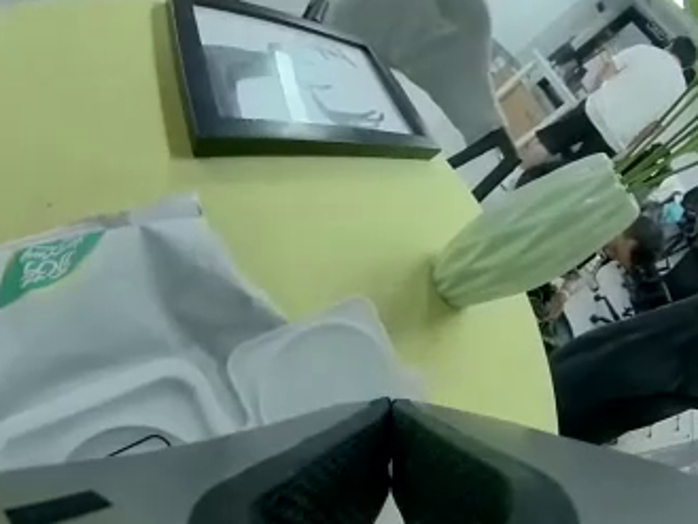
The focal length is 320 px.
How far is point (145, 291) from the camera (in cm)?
7.8
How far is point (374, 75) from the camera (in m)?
0.30
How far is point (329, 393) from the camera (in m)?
0.14
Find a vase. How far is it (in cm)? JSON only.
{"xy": [533, 232], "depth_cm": 15.7}
